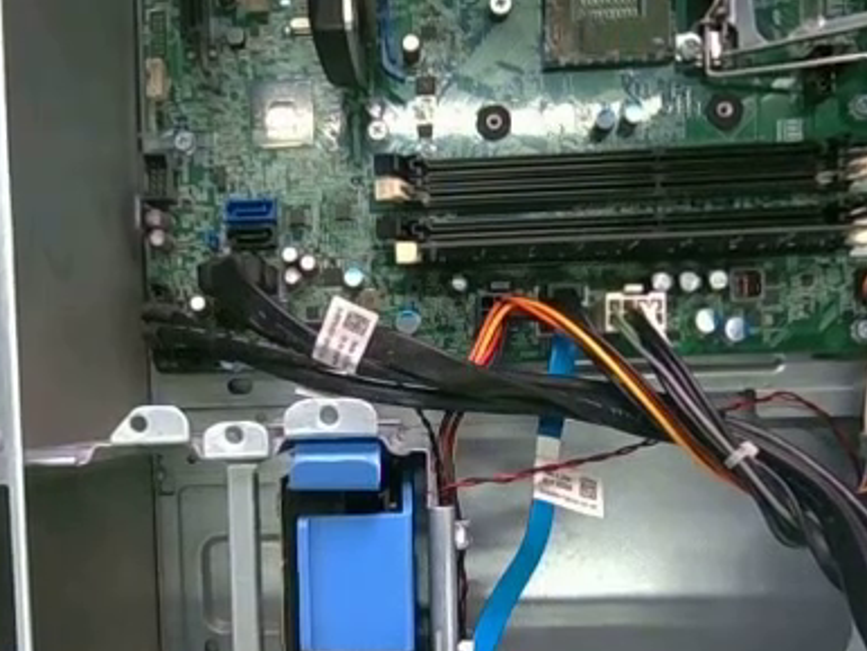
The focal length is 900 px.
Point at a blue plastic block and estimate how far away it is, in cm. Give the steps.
Position in the image: (345, 462)
Opposite edges: (291, 465), (379, 465)
Apparent size = 379 - 291 = 88 px
Actual size: about 1.6 cm
Depth = focal length * actual size / apparent size = 900 * 1.6 / 88 = 16.4 cm
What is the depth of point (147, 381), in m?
0.313
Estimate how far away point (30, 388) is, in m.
0.172
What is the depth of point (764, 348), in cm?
29.7
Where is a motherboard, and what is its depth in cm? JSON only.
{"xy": [435, 100], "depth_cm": 30.1}
